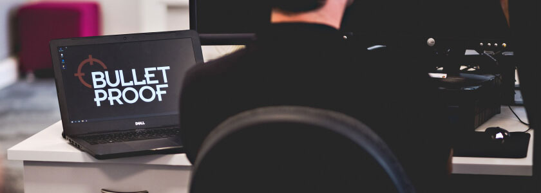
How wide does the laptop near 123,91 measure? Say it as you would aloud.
thirty-seven centimetres

